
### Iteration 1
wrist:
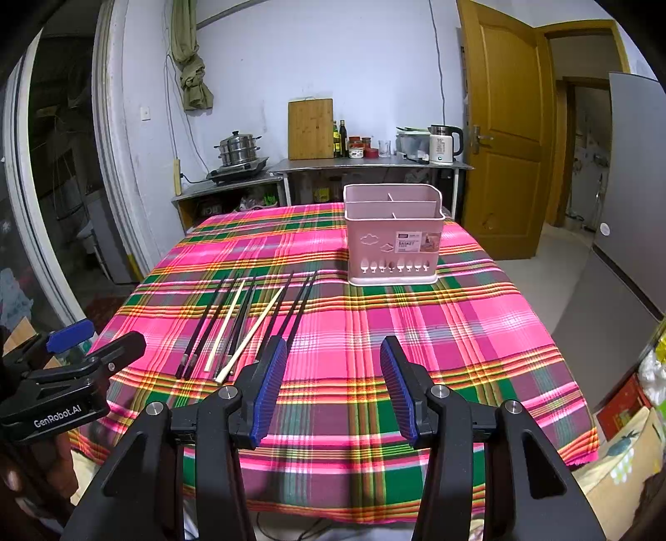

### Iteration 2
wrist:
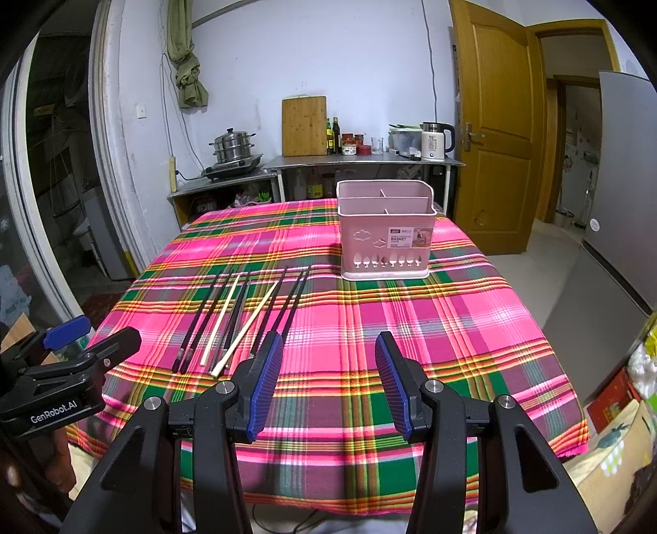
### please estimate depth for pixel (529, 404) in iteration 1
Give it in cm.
19.4


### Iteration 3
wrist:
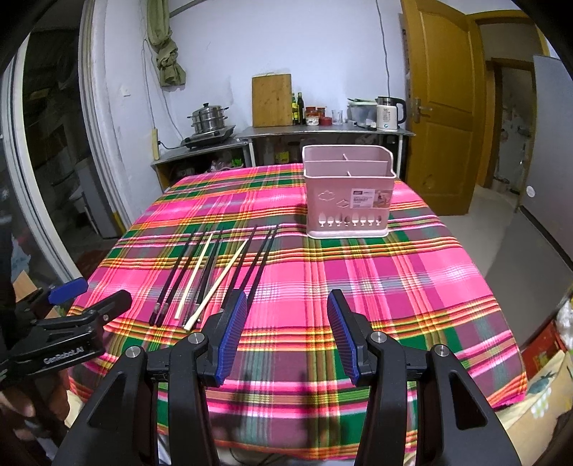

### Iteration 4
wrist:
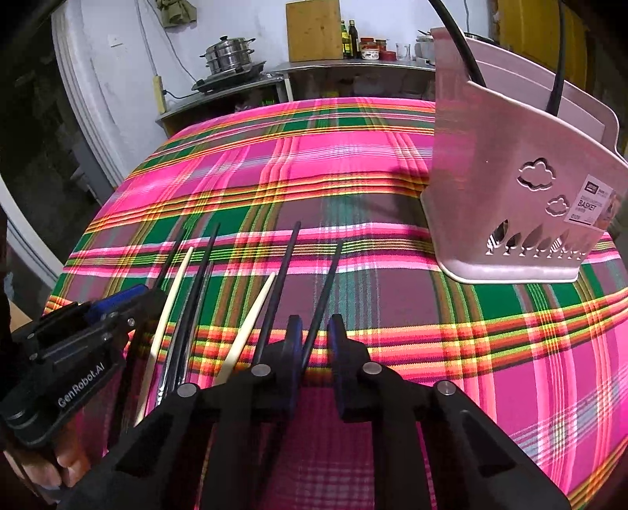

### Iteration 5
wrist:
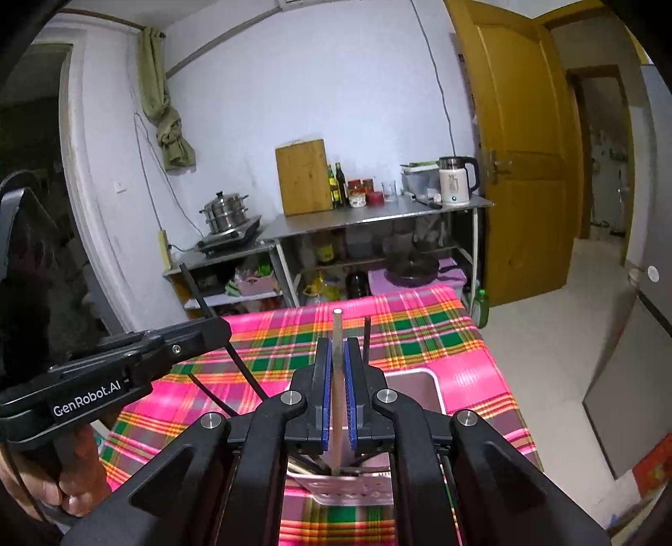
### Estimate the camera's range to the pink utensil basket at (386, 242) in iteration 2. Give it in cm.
37.1

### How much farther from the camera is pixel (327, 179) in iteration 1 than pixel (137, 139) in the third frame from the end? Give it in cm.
54.4

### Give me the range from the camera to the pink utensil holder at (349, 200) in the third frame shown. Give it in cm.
33.4

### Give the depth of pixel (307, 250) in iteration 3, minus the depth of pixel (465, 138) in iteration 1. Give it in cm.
-92.4

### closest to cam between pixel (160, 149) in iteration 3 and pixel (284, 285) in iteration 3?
pixel (284, 285) in iteration 3

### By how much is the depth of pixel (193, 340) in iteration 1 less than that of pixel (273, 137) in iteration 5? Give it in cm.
108.4

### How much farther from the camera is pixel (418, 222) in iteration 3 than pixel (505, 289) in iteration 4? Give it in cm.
26.3

